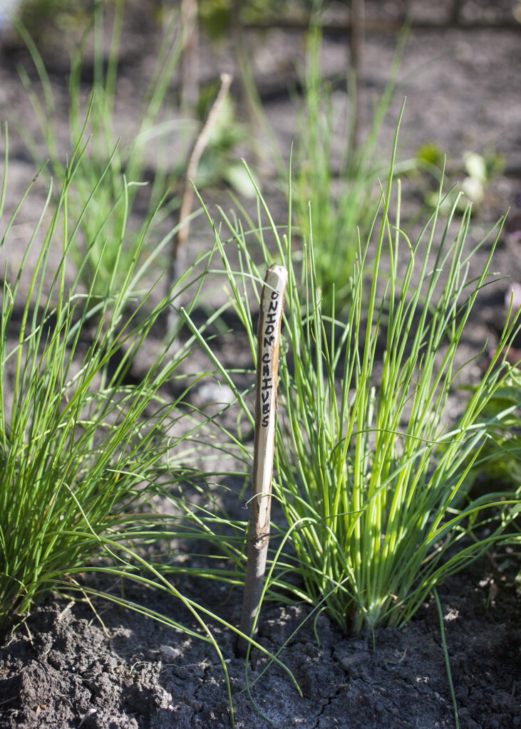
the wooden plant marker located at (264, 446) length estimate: 0.273 m.
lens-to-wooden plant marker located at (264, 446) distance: 0.688 m.
